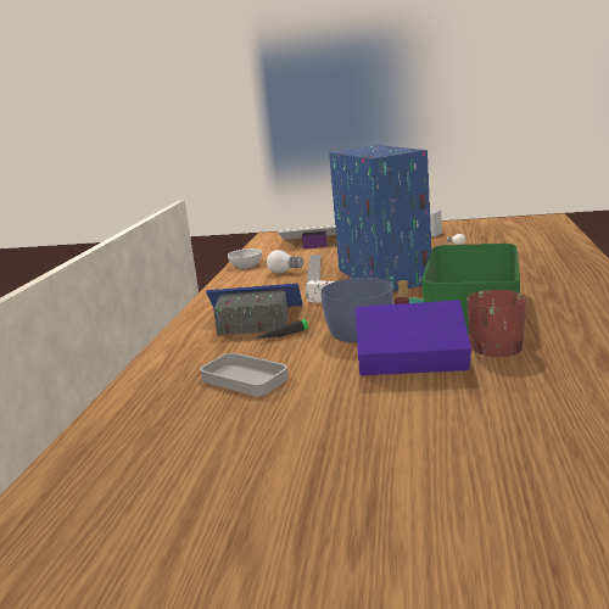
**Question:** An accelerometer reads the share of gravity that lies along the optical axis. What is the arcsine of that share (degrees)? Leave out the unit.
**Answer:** 19

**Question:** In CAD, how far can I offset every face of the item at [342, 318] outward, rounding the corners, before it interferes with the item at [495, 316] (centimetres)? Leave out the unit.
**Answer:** 12

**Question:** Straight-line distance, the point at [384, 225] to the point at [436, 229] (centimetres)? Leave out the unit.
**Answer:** 45

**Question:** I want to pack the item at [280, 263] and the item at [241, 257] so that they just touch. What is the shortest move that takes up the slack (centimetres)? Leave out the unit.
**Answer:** 5

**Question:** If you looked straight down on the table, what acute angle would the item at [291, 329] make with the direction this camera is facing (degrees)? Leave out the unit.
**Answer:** 65

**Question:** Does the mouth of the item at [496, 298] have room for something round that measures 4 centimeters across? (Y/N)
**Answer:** Y

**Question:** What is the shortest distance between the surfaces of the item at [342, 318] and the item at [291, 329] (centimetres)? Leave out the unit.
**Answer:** 3

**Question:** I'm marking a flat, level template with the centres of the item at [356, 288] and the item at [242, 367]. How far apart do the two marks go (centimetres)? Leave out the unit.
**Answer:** 23

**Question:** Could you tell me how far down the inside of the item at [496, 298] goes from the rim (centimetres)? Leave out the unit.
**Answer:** 7

